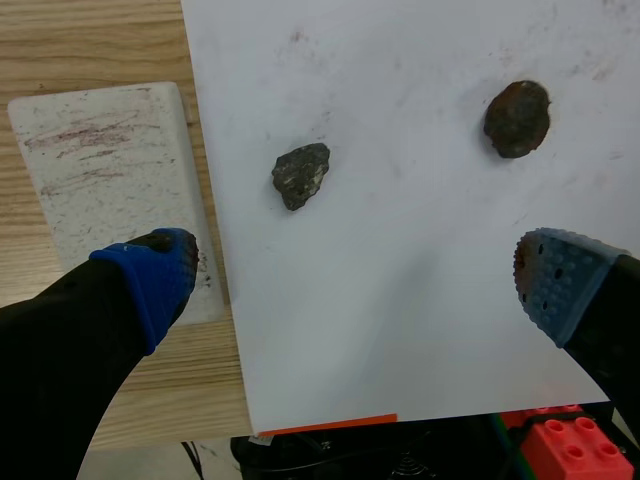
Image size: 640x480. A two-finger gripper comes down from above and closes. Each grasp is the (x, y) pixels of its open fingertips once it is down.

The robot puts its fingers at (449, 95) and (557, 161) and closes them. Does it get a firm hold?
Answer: Yes

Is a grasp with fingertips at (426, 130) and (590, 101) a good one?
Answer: Yes

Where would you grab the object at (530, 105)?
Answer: [[456, 131], [560, 109]]

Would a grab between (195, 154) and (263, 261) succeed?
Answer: No

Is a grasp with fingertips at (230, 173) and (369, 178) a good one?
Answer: Yes

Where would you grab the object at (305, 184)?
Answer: [[246, 170], [352, 181]]

